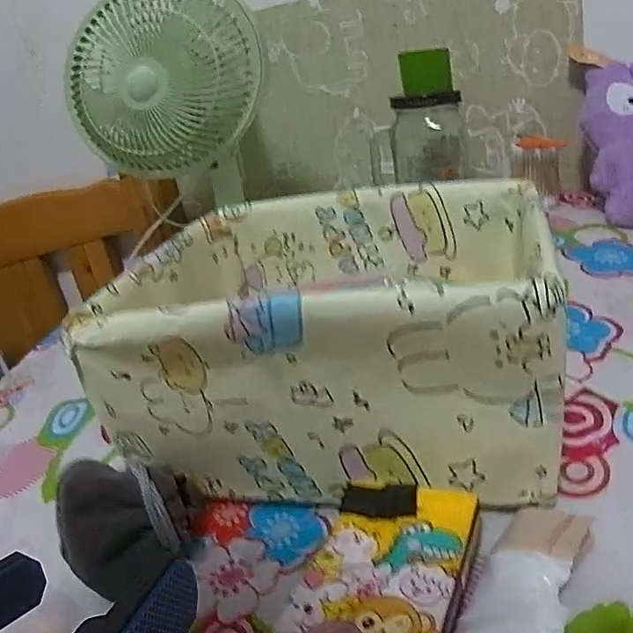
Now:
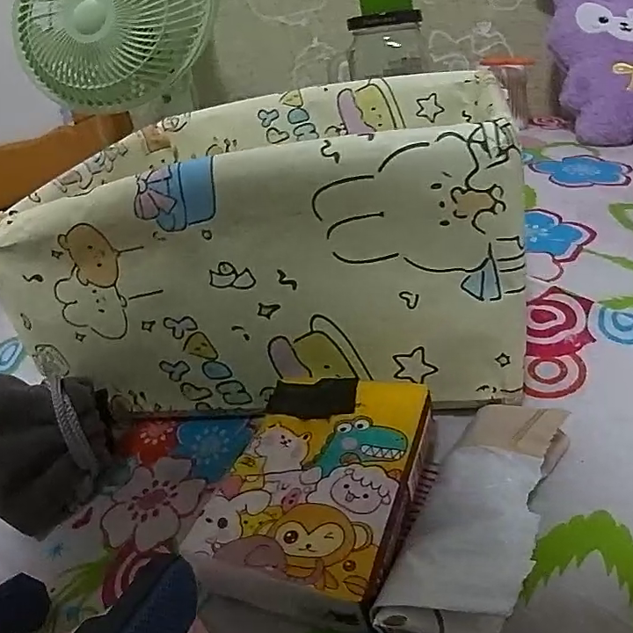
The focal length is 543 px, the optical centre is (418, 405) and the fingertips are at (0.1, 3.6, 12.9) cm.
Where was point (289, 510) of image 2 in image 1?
[366, 600]
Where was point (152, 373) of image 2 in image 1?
[230, 465]
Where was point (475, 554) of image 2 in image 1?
out of view
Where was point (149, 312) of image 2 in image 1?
[233, 416]
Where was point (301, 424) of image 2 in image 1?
[370, 523]
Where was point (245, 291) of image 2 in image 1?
[323, 407]
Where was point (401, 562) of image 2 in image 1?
out of view
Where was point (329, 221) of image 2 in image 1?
[401, 358]
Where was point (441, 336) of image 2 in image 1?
[490, 452]
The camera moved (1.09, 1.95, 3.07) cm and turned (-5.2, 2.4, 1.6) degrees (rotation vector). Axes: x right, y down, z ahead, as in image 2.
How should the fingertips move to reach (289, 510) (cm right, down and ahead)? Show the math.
In image 1: (366, 600)
Lens distortion: small
Corrected for the turn = (366, 600) rotated by (5.2, -2.4, -1.6) degrees = (349, 548)
Parallax in x = 349 − 289 = 60 px
Pixels from centre = 349 − 418 = -69 px
Depth = (focal length × move right − pixels from centre × move ahead) ÷ parallax = (543 × 1.09 − (-69) × 3.07) ÷ 60 = (591.87 − (-211.83)) ÷ 60 = 803.7 ÷ 60 = 13.4 cm
Right of the camera ≈ -3.3 cm
Down from the camera ≈ 2.7 cm
From the fingertips = (right, down, depth) − fingertips = (-3.3, 2.7, 13.4) − (0.1, 3.6, 12.9) = (-3.4, -0.9, 0.5) cm
Would the fingertips close on that exact spot? maybe
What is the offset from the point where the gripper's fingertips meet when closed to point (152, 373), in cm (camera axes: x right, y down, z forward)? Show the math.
In image 1: (230, 465)
Lens distortion: too large to triangulate
Depth ≈ 17.9 cm
Right of the camera ≈ -9.6 cm
Down from the camera ≈ -1.2 cm
From the fingertips = (right, down, depth) − fingertips = (-9.6, -1.2, 17.9) − (0.1, 3.6, 12.9) = (-9.7, -4.8, 5.0) cm
Would the fingertips close on that exact spot? no
